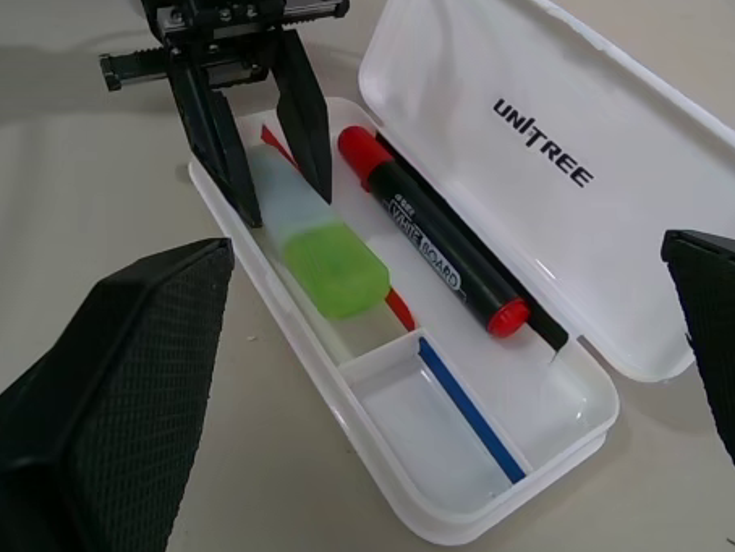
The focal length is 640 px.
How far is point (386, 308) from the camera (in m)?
0.26
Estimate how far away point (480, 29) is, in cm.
27.1
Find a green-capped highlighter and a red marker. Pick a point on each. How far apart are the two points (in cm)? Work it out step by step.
Green-capped highlighter: at (340, 276), depth: about 24.2 cm
Red marker: at (499, 308), depth: about 24.6 cm
Offset across the image: about 6.2 cm
Depth offset = 24.6 - 24.2 = 0.4 cm
Total distance = sqrt(offset across the image^2 + depth offset^2) = sqrt(6.2^2 + 0.4^2) = 6.2 cm
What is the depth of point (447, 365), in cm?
23.1
